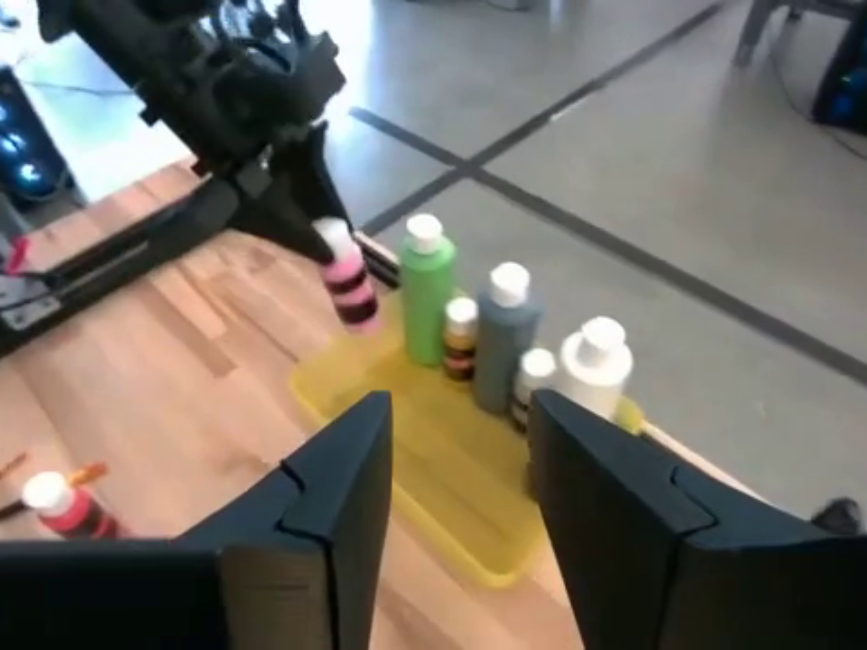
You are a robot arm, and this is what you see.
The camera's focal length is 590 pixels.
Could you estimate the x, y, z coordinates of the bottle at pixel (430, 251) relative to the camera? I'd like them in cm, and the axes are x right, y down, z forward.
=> (1.1, -5.5, 49.1)
